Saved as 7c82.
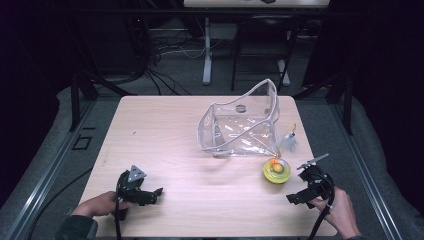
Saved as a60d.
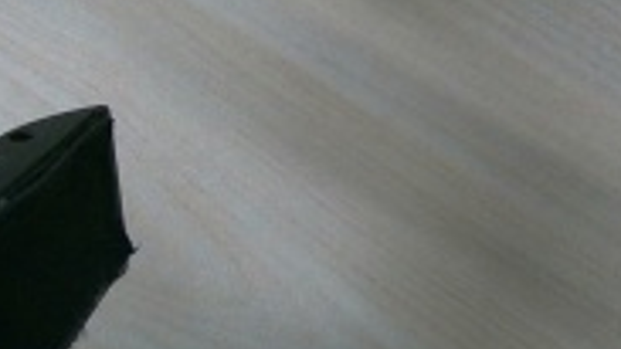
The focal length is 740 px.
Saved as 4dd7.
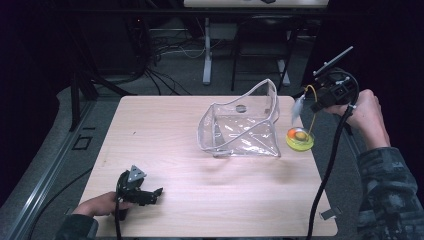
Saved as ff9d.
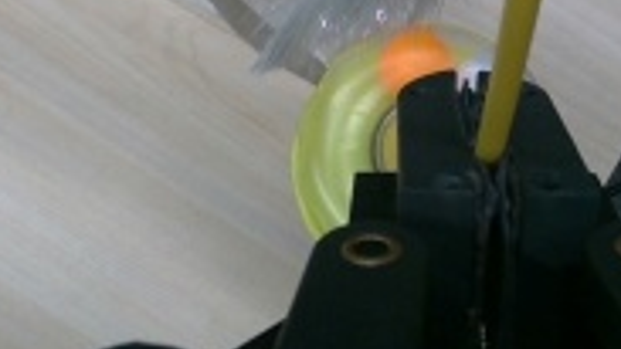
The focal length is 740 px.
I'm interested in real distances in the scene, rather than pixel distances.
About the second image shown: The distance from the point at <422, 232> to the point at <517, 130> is 29 mm.
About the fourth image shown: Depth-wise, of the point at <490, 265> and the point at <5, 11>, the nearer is the point at <490, 265>.
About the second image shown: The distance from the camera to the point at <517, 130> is 149 mm.
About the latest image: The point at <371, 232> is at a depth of 79 mm.
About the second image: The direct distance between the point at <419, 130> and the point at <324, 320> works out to 45 mm.
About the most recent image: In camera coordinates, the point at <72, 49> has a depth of 377 mm.
